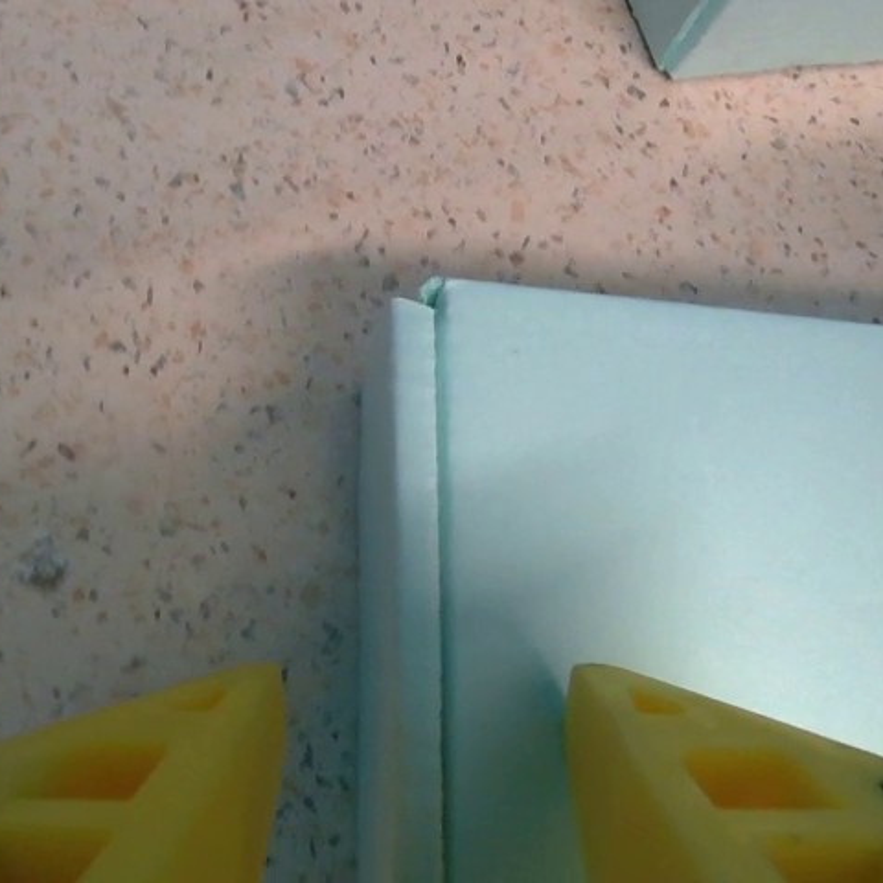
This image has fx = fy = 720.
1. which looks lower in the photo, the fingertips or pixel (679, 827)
Pixel (679, 827) is lower in the photo.
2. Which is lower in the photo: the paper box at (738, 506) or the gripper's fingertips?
In the photo, the gripper's fingertips appear lower than the paper box at (738, 506).
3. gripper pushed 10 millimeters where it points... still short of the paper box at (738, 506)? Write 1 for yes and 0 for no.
1
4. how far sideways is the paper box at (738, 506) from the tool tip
The off-center distance of the paper box at (738, 506) from the gripper centerline is 4.8 centimeters right.
